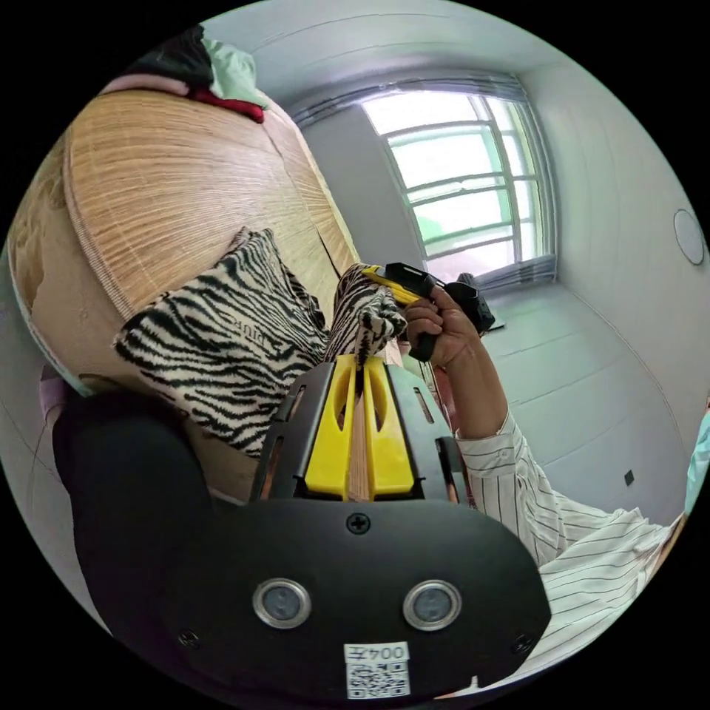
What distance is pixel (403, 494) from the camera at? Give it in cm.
I'd say 6.1 cm.
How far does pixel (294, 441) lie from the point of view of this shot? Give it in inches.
2.9 in.
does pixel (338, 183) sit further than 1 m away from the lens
yep
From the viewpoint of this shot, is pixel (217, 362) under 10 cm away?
nope
